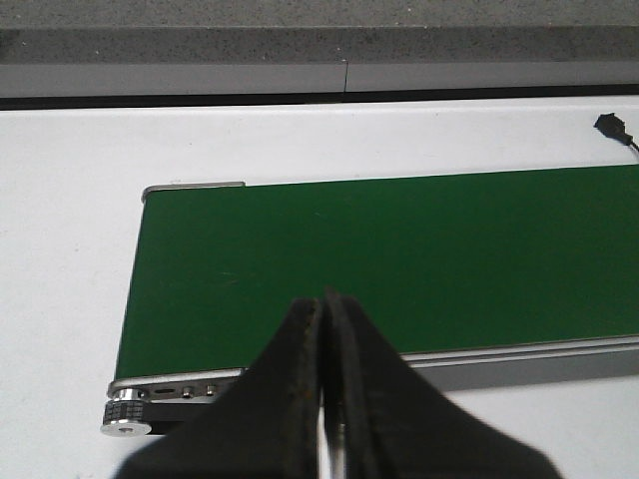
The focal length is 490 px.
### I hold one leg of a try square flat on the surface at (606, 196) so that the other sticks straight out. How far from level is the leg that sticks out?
90°

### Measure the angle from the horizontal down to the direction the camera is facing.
54°

